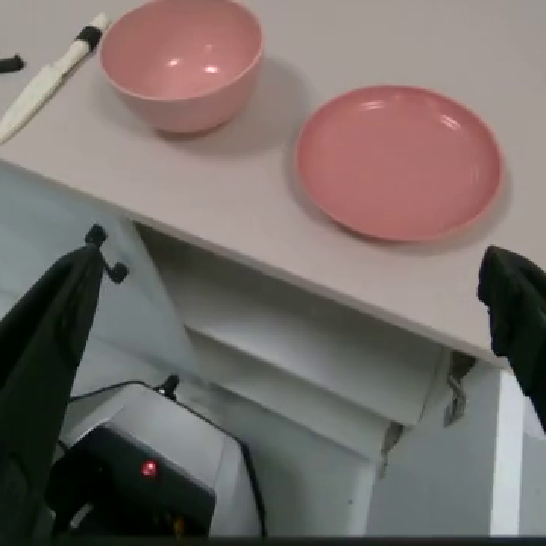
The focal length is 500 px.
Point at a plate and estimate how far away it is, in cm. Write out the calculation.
Pixel: (399, 160)
Edge pixels: (296, 163), (502, 163)
Apparent size = 502 - 296 = 206 px
Real size ≈ 16.6 cm
Depth = focal length × real size / apparent size = 500 × 16.6 / 206 = 40.3 cm
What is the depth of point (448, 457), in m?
0.45
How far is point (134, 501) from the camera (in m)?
0.90
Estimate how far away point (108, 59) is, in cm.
43.0
